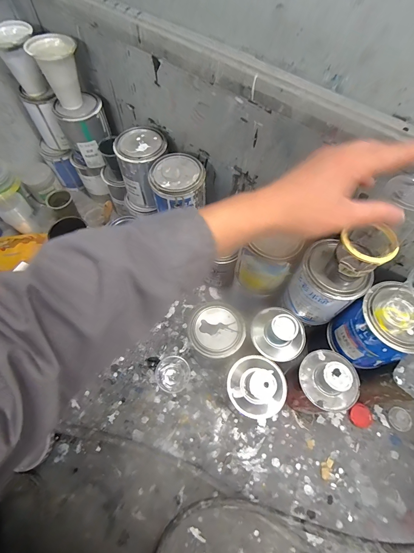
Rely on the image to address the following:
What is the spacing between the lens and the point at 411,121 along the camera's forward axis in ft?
0.974

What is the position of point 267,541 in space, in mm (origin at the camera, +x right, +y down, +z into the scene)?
(107, 467, 485)

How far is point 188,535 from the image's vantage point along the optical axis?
0.491m

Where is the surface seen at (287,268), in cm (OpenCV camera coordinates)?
(13.7, -1.3, 46.6)

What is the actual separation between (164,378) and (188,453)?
153mm

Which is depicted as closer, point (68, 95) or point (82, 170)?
point (68, 95)

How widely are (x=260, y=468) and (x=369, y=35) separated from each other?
0.673 meters

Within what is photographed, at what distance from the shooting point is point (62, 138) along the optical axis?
0.712m

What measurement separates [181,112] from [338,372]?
1.779ft

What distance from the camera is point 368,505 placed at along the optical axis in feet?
1.668

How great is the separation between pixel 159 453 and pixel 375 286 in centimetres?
50.6

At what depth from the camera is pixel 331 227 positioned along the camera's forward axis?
0.829 feet

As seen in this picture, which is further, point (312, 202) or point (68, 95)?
point (68, 95)

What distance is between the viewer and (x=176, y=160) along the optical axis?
1.791ft

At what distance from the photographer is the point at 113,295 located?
22.3 cm

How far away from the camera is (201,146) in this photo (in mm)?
548

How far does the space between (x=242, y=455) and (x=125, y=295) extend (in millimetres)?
483

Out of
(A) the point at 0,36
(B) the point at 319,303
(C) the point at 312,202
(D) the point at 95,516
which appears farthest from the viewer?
(A) the point at 0,36

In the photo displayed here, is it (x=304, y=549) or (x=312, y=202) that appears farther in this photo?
(x=304, y=549)

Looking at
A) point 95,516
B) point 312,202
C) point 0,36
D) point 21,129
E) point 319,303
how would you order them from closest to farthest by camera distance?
point 312,202 → point 319,303 → point 95,516 → point 0,36 → point 21,129

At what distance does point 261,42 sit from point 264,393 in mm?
490

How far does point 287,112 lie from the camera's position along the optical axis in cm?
34.5

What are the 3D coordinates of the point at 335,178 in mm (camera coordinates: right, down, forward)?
(114, -87, 243)
